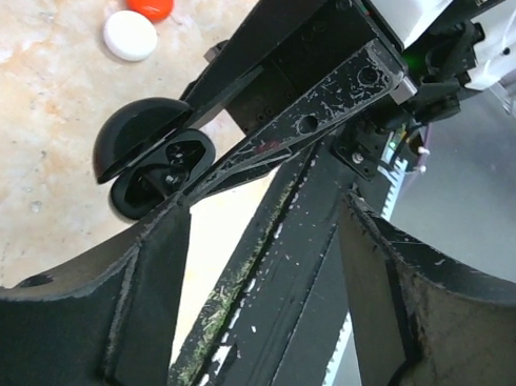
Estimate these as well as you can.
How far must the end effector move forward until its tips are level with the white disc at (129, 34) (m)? about 0.247 meters
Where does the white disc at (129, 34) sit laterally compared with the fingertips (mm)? left 128 millimeters
